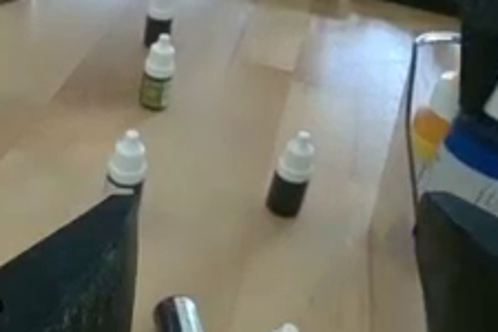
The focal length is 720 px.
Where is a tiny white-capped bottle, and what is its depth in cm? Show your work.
Location: (158, 69)
Edges: (152, 110), (164, 35)
Size in pixels = √((164 − 152)² + (110 − 35)²) = 76 px
Physical size ≈ 4.8 cm
Distance from the camera = focal length × physical size / size in pixels = 720 × 4.8 / 76 = 45.5 cm
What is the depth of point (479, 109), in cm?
29.3
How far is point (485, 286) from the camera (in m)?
0.08
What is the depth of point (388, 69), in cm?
56.7
